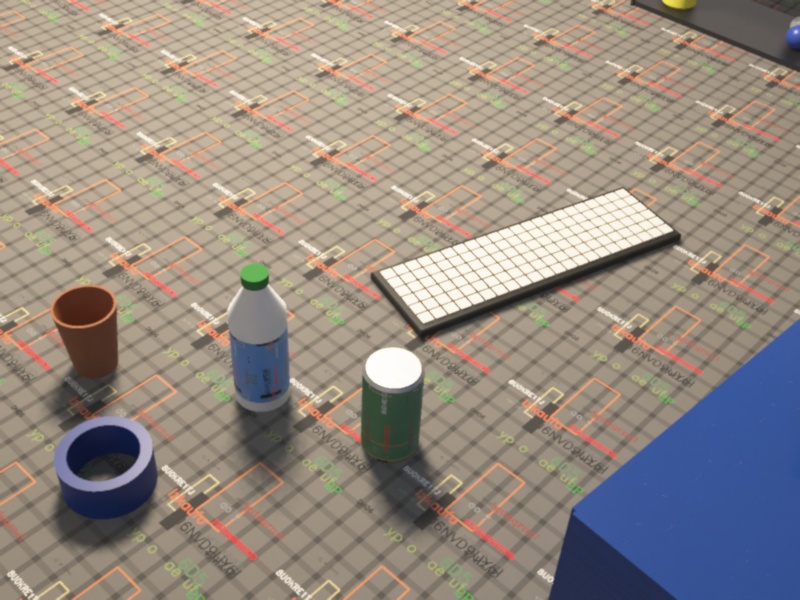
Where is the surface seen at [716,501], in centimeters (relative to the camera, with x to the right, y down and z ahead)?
(21.3, 13.5, 68.0)

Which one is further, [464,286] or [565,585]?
[464,286]

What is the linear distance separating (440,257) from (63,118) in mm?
681

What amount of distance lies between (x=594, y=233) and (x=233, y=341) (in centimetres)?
56.9

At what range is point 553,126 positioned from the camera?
1.660 meters

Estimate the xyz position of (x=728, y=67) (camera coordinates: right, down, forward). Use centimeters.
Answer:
(59.5, -42.1, 183.3)

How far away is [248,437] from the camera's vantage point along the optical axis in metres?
1.145

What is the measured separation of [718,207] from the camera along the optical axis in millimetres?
1512

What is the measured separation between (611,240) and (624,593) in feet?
2.685

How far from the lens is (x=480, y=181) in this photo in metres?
1.536

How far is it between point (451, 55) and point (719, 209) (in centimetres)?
58.2

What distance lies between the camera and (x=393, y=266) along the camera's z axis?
1.357 metres

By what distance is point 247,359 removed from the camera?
111.9 cm

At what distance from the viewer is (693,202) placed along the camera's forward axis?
4.984 ft

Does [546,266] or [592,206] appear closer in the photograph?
[546,266]

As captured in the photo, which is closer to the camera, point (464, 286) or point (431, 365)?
point (431, 365)

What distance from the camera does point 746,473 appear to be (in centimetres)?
69.9
